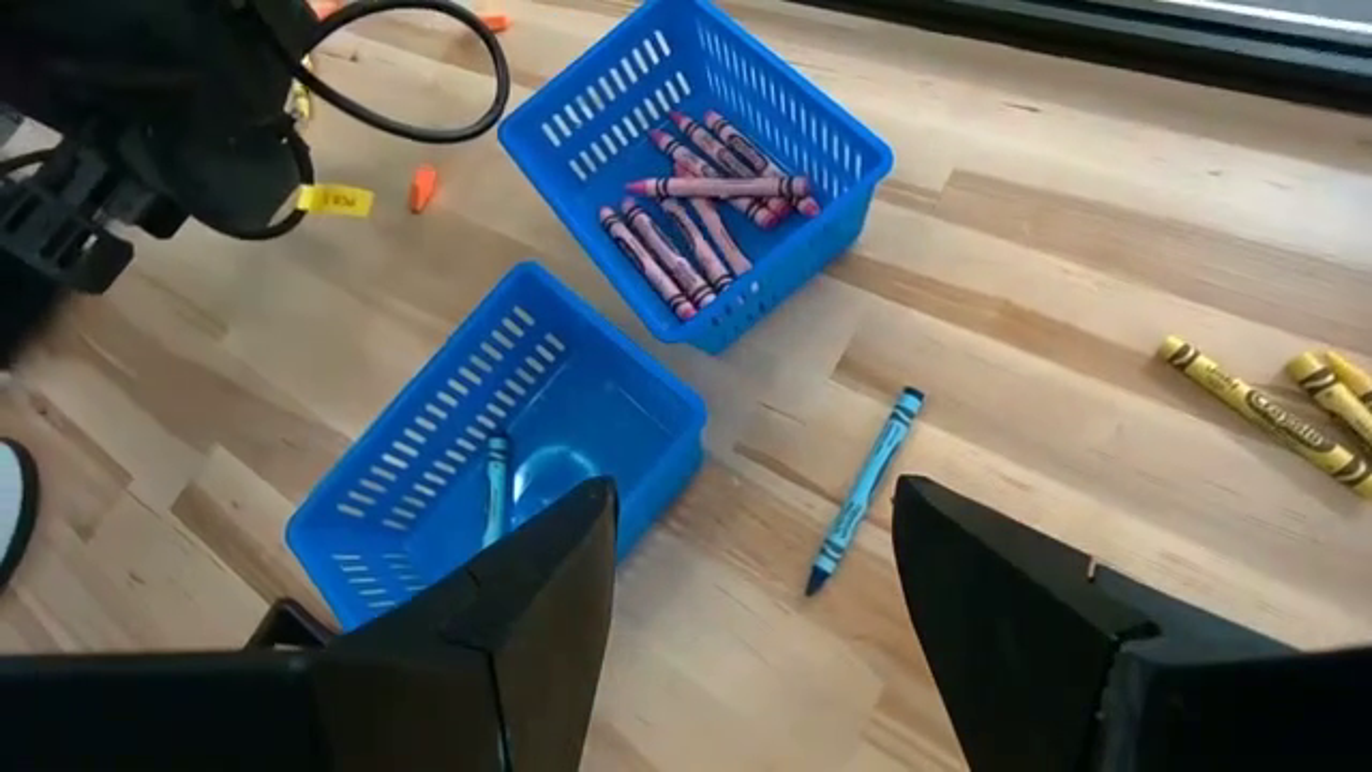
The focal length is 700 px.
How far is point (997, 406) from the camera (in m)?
0.28
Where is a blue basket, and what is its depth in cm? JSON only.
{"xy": [622, 440], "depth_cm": 31.5}
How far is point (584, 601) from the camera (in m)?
0.08
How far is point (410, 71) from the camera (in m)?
0.45
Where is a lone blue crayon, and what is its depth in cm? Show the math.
Pixel: (862, 490)
Edge pixels: (808, 596), (915, 390)
Span in the image = sqrt((915 - 808)^2 + (596 - 390)^2) = 232 px
Physical span: about 9.2 cm
Depth = focal length * physical span / span in the image = 700 * 9.2 / 232 = 27.8 cm
